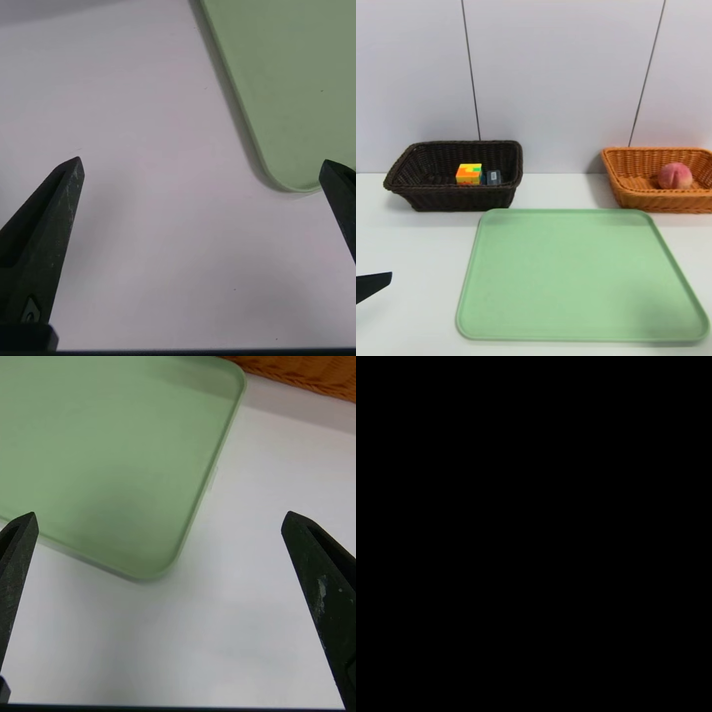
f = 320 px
- the large pale green tray at (59, 445) camera depth: 13.4 inches
- range the large pale green tray at (59, 445) to point (279, 639): 11.5 inches
- sensor-to-point (258, 586) distance: 11.9 inches
- lens-to-point (13, 514) distance: 12.3 inches
- more distant: point (1, 463) or point (55, 644): Point (1, 463)
- lens-to-point (279, 639) distance: 11.3 inches
- estimated 3D distance, point (55, 644) to point (177, 610): 4.5 inches
